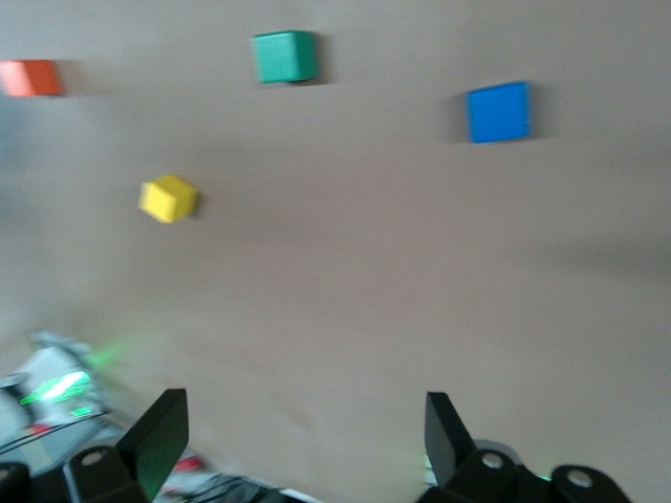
1. Move the end effector until it points at the blue block — how far in each direction, sideways and vertical (centimetres)?
Just 16.5 cm right and 16.6 cm up.
2. Estimate how much forward motion is left before the fingertips draw even with the blue block. Answer in centimetres.
Approx. 23.8 cm.
